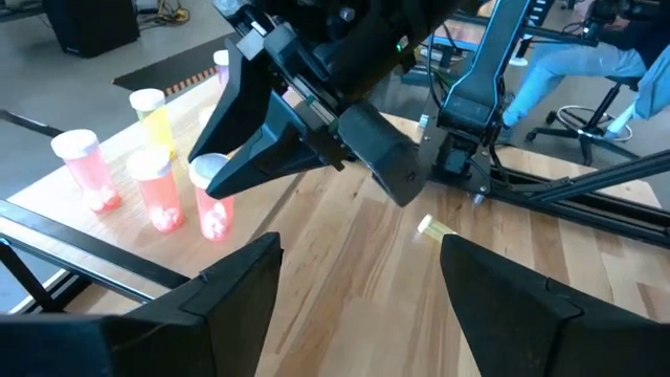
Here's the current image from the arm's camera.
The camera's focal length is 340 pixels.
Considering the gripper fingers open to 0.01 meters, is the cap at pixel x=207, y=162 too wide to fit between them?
Yes
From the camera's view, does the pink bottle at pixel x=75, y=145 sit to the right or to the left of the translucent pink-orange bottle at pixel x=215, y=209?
Left
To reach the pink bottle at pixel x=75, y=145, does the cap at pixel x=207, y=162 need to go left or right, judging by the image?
Left
